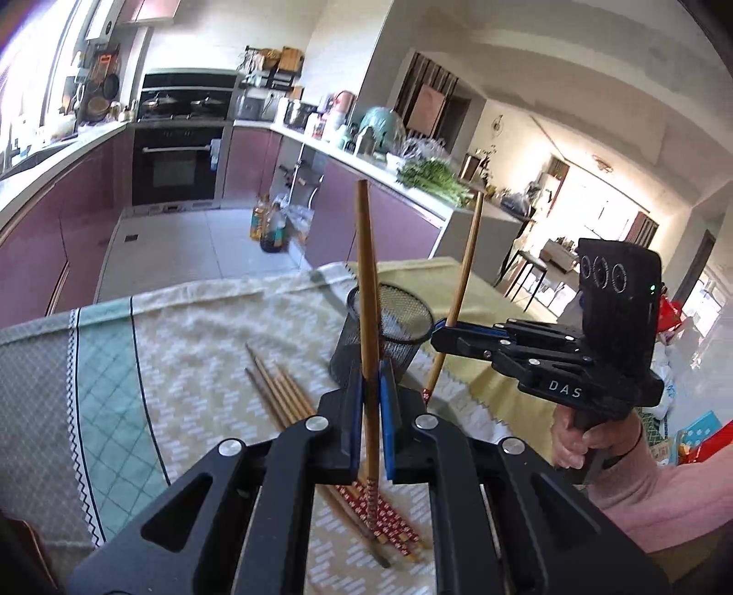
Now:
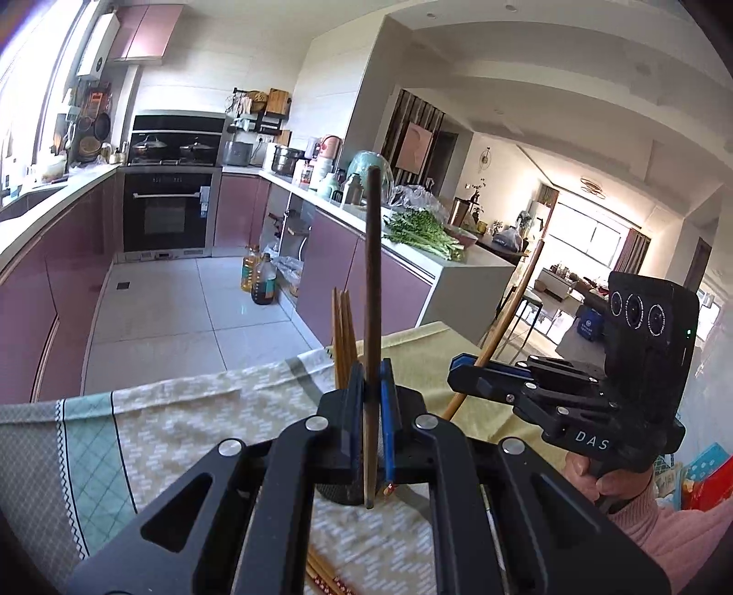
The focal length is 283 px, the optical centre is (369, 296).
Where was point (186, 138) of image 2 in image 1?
[197, 94]
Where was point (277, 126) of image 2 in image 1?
[289, 83]
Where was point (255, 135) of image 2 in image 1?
[267, 91]
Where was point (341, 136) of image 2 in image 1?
[355, 92]
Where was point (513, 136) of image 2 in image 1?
[527, 106]
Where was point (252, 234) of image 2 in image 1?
[262, 185]
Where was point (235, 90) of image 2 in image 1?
[247, 48]
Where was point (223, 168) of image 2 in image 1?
[235, 122]
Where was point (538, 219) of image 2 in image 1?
[547, 191]
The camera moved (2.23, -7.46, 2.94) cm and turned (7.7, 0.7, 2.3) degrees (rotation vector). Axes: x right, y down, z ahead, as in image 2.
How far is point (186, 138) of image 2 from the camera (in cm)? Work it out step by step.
Same point in image 1: (197, 94)
Lens distortion: too large to triangulate
Estimated depth ≈ 173.2 cm
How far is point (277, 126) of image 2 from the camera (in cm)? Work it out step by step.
Same point in image 1: (289, 83)
Lens distortion: too large to triangulate
Estimated depth ≈ 235.4 cm
